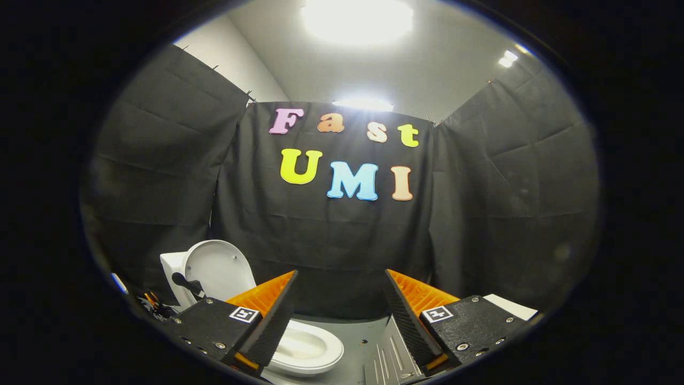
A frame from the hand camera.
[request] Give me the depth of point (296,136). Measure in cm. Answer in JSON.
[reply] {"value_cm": 130.1}
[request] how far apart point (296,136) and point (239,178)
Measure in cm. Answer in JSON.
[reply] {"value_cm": 59.2}
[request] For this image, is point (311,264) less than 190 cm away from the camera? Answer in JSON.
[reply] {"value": true}
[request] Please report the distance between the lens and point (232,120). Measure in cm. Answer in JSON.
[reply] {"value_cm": 115.0}
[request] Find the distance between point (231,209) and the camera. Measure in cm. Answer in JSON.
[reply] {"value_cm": 106.1}
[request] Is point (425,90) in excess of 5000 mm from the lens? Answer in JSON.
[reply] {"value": false}
